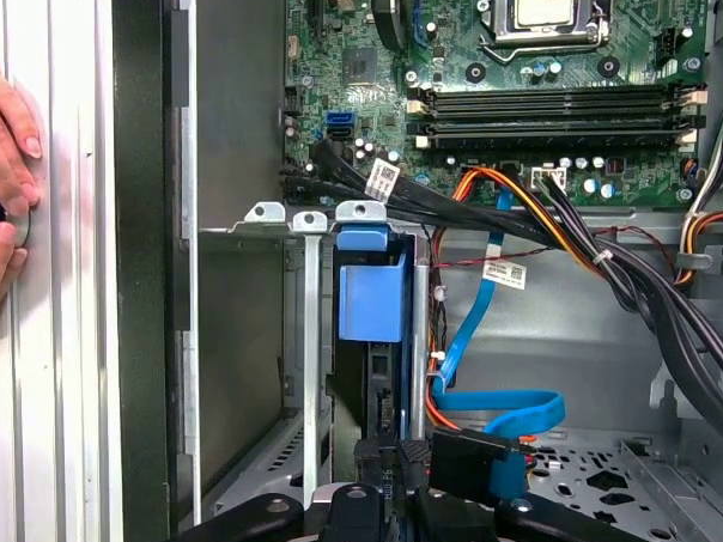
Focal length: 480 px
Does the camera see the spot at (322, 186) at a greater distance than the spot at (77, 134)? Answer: nope
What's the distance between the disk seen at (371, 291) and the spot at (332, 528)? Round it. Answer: approx. 8 cm
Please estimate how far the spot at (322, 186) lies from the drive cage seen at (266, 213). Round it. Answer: approx. 10 cm
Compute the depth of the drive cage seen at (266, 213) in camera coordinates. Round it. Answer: approx. 17 cm
